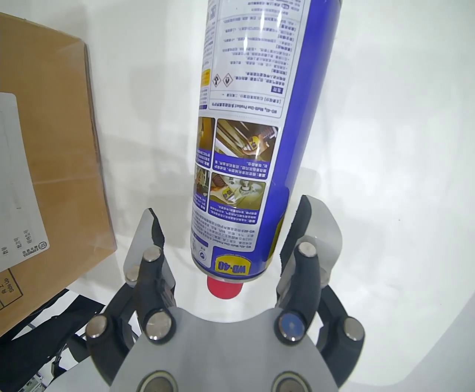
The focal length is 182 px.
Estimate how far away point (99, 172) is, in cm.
20.0
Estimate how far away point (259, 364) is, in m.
0.055
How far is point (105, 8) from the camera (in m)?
0.141
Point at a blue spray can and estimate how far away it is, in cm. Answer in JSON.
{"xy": [244, 122], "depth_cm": 8.4}
